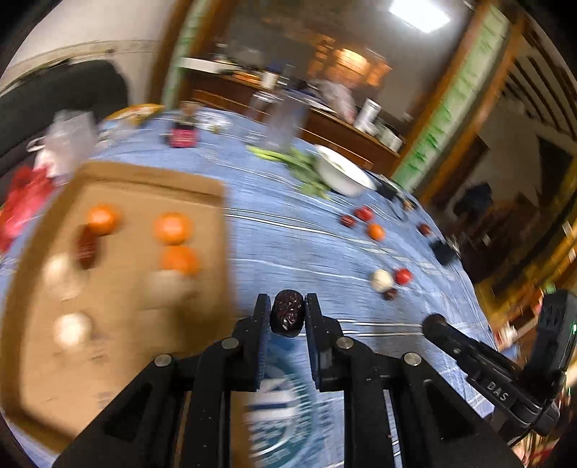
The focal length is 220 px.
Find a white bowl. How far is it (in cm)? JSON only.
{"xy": [339, 172], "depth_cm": 41.1}
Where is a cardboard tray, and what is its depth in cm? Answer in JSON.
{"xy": [119, 348], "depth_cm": 12.0}
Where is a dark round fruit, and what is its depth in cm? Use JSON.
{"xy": [287, 314], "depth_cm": 11.2}
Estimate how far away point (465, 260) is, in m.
2.328
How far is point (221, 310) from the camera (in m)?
0.189
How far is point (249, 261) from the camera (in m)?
0.244
